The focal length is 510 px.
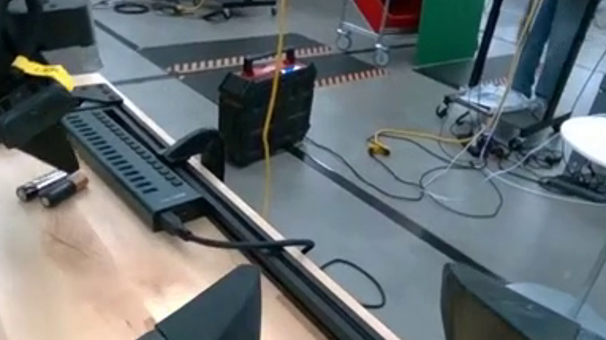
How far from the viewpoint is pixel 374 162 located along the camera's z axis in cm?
251.9

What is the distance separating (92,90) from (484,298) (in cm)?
65.0

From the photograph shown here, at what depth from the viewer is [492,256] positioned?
195.3cm

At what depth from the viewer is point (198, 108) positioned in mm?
2717

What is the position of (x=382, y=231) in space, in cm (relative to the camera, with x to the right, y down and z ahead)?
(31.0, 24.3, 200.9)

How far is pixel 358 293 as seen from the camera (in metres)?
1.67

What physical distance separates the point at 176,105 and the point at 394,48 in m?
1.97

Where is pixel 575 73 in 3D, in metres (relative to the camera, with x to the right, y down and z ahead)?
(1.806, -0.638, 3.445)

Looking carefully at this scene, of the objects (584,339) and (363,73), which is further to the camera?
(363,73)

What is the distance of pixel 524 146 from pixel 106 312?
2.80 meters

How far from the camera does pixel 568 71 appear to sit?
110.36 inches

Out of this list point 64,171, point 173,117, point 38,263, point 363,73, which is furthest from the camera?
point 363,73

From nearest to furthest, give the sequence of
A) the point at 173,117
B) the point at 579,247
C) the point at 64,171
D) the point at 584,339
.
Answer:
the point at 584,339 < the point at 64,171 < the point at 579,247 < the point at 173,117

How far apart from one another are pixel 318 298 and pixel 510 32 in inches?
145.91

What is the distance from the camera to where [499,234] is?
2092 mm

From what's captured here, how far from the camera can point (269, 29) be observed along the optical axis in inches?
166.59

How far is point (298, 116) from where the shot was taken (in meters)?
2.40

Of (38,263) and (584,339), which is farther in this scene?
(38,263)

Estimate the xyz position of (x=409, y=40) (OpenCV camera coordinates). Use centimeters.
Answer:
(79.7, -97.2, 393.4)

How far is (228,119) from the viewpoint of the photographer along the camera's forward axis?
84.40 inches

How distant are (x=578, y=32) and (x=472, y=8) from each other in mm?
1018

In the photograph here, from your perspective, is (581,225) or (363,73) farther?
(363,73)

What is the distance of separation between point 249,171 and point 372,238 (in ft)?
2.08
